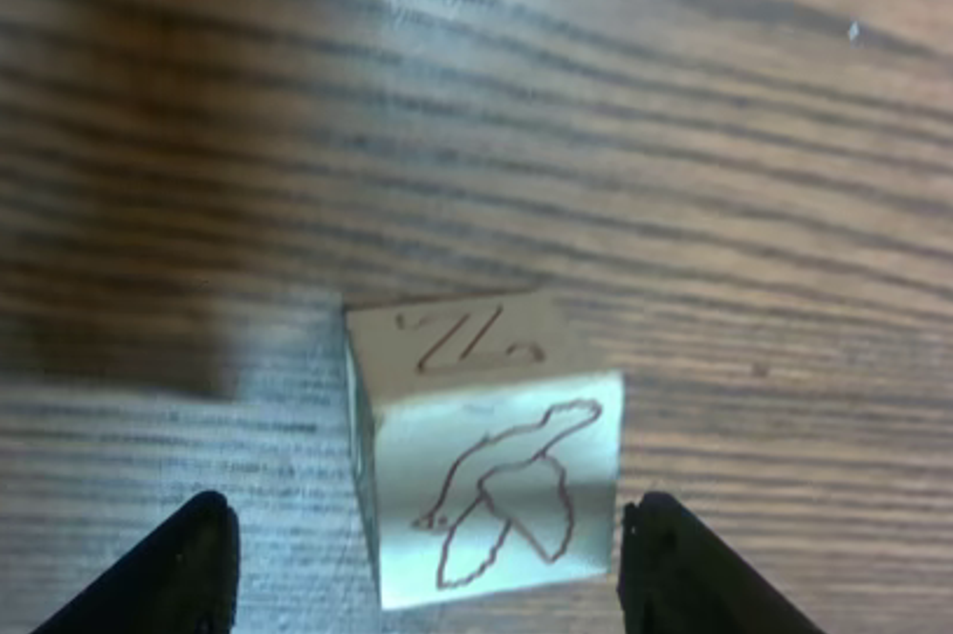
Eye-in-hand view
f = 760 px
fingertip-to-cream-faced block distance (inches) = 0.9
